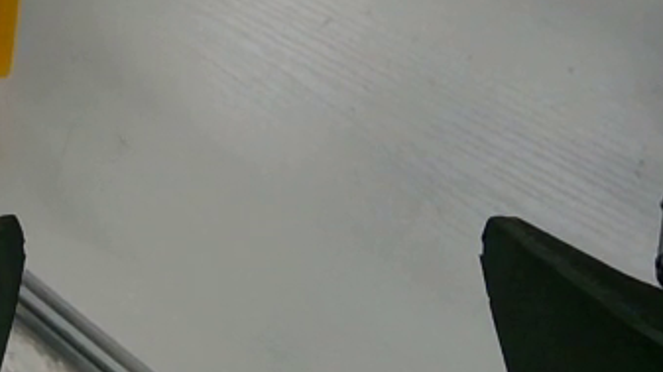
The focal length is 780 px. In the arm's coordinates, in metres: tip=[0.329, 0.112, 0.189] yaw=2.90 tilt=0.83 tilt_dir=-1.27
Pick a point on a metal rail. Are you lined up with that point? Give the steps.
Metal rail: at (113, 367)
Spot straight below the gripper: (490, 101)
Error right in the image ≈ -0.215 m
Error up in the image ≈ -0.172 m
Image right, in the arm's axes = (cos(yaw), sin(yaw)) = (cos(2.90), sin(2.90)) = (-0.971, 0.239)
Image up, in the arm's axes = (-sin(yaw), cos(yaw)) = (-0.239, -0.971)
Move = error right * image right + error up * image up = -0.215 * (-0.971, 0.239) + (-0.172) * (-0.239, -0.971) = (0.250, 0.116) m
Target = tip + move = (0.329, 0.112) + (0.250, 0.116) = (0.579, 0.228) m
Length of the move = sqrt(0.250^2 + 0.116^2) = 0.276 m
Lined up (within 0.02 m)? 0.276 >= 0.02, so no
